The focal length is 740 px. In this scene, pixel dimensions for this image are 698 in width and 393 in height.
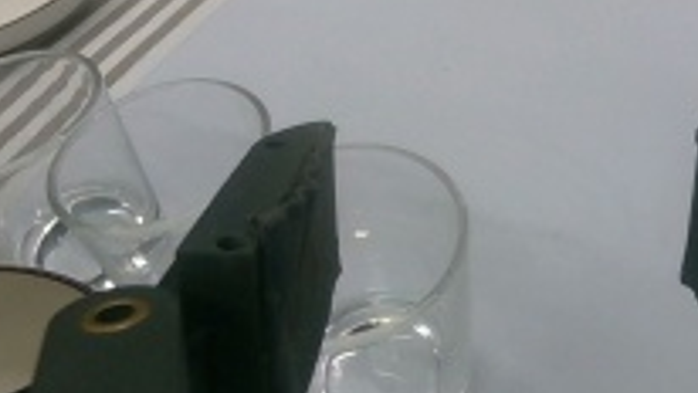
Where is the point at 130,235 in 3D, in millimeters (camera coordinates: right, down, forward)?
(-64, 11, 233)

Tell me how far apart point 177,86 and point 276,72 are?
145mm

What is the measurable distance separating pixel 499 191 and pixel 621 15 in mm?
152

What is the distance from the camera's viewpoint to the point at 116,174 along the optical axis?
278 mm

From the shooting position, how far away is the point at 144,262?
0.243 metres

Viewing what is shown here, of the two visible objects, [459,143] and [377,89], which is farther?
[377,89]

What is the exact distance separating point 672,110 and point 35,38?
383 millimetres

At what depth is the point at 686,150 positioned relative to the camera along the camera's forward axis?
319 millimetres

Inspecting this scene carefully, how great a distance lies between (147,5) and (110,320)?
17.81 inches

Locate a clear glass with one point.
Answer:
[398,313]

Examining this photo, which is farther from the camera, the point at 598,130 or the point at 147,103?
the point at 598,130

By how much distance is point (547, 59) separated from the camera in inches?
15.05

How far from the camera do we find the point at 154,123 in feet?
0.926

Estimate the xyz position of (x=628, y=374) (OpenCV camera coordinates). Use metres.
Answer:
(0.098, 0.062, 0.255)

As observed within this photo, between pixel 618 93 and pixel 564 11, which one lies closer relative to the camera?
pixel 618 93

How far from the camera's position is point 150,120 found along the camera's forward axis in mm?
281

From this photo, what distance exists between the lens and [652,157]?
0.320 m

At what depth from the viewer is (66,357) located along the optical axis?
6.8cm
